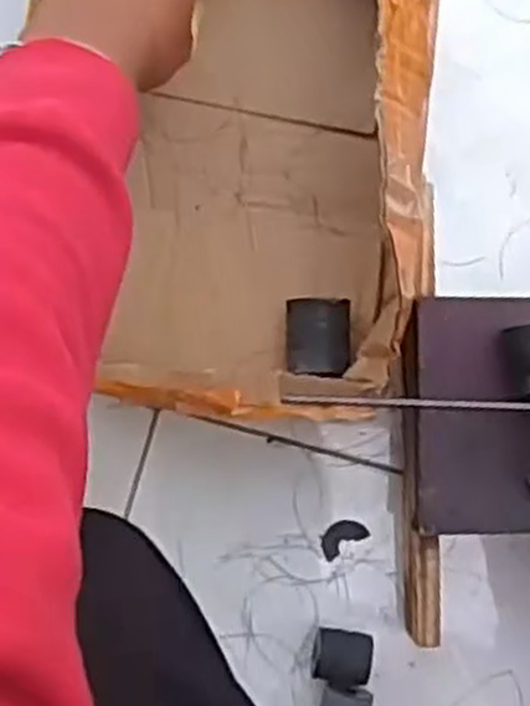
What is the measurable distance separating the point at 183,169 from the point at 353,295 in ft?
0.49

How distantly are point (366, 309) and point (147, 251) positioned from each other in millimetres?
157

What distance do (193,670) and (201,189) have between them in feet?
1.21

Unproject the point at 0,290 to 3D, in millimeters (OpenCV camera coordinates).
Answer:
(-80, -19, 296)

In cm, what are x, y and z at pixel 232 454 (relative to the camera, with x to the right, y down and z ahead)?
(-2.2, 6.9, 67.0)

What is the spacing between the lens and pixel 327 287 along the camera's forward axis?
0.67m

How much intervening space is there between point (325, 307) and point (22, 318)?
35.4cm

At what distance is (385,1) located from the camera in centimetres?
54.9

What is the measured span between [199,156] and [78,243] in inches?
13.38

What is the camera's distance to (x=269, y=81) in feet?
2.18

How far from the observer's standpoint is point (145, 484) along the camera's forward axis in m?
0.67

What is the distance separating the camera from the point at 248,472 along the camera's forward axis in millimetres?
670

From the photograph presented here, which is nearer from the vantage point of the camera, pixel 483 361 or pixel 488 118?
pixel 483 361

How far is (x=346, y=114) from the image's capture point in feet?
2.18

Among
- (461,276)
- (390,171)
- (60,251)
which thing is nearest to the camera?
(60,251)

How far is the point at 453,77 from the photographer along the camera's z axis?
67.6 cm

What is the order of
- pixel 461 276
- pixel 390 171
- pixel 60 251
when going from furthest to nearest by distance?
pixel 461 276 → pixel 390 171 → pixel 60 251

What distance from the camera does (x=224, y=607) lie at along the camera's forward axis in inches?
26.26

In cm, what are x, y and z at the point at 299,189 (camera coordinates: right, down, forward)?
(2.5, -11.6, 67.5)

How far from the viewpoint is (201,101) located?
0.67m

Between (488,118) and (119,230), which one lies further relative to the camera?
(488,118)

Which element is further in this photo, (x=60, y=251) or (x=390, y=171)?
(x=390, y=171)
